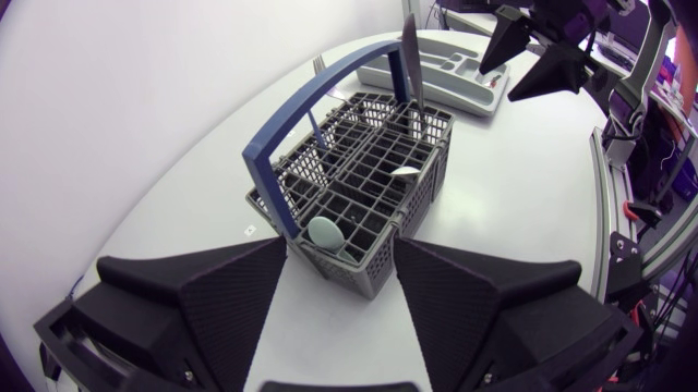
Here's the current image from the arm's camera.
Input: Guess how far the white spoon at (404, 172) is from the lens. Answer in a sentence.
Output: It's about 218 millimeters away.
Input: Camera distance of the blue handle at (309, 97)? Tell me briefly.
Output: 164 millimeters, roughly.
Input: How far into the scene is the white table at (524, 207), counting from the camera? Answer in a sentence.
Output: I'd say 288 millimeters.
